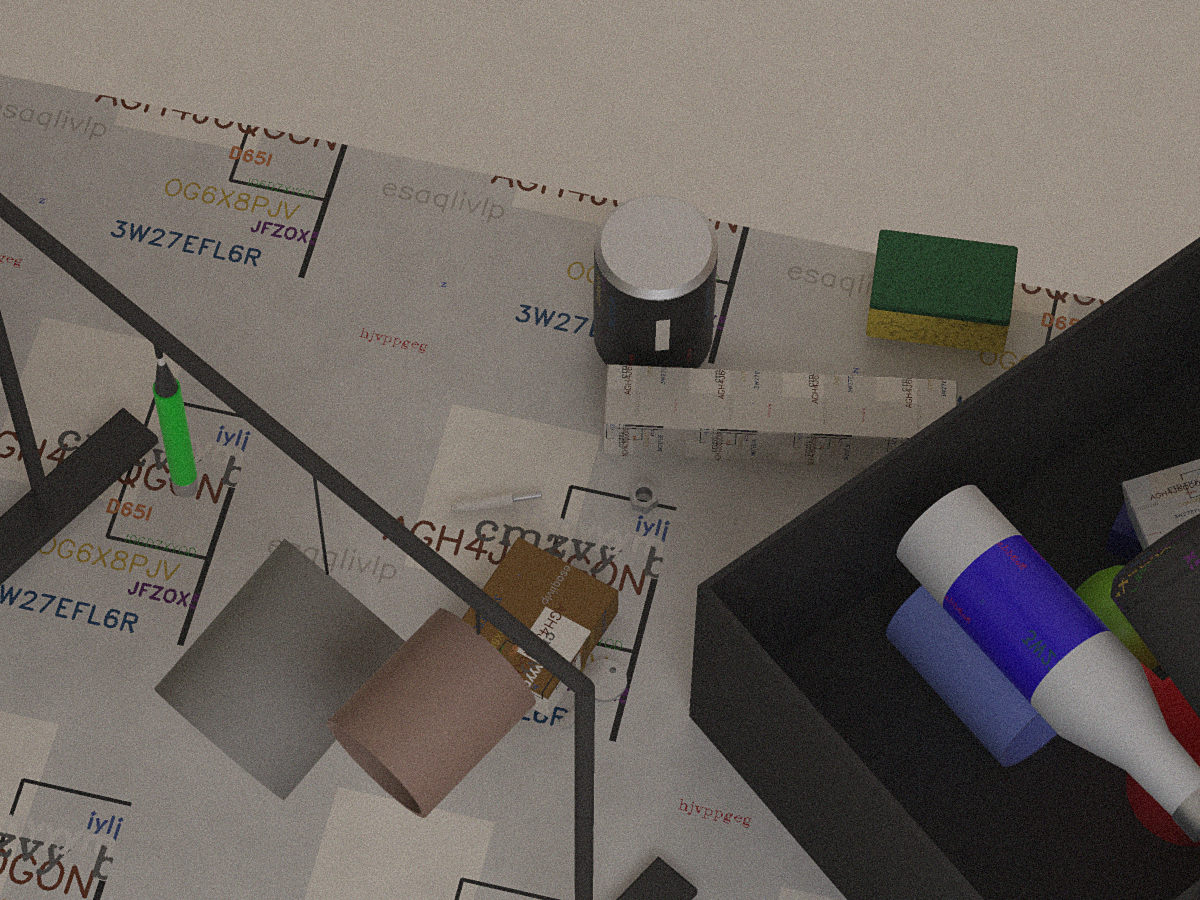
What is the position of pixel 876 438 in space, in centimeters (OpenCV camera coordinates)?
(16.6, -0.7, 217.6)

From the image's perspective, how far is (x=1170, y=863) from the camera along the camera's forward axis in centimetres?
208.1

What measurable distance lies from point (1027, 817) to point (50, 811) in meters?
0.565

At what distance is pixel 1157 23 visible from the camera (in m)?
3.232

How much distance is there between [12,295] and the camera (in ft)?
7.432

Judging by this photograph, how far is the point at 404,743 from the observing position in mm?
1752

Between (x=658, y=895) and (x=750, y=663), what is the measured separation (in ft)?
0.547

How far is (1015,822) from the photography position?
6.866 feet

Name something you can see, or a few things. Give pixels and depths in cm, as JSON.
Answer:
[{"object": "sponge", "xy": [942, 291], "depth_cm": 222.3}, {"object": "plug", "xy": [492, 501], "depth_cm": 218.8}]

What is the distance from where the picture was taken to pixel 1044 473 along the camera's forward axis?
2204 millimetres

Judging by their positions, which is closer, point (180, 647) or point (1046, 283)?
point (180, 647)

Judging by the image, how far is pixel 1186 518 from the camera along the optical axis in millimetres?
2097

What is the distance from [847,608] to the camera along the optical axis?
2.155m

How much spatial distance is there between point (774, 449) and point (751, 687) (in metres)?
0.235

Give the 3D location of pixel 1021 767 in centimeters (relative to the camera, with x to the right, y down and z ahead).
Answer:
(24.6, 18.5, 211.0)

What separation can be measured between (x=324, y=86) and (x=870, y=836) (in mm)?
1388

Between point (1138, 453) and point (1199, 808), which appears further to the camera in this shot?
point (1138, 453)

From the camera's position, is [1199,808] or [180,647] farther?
[180,647]
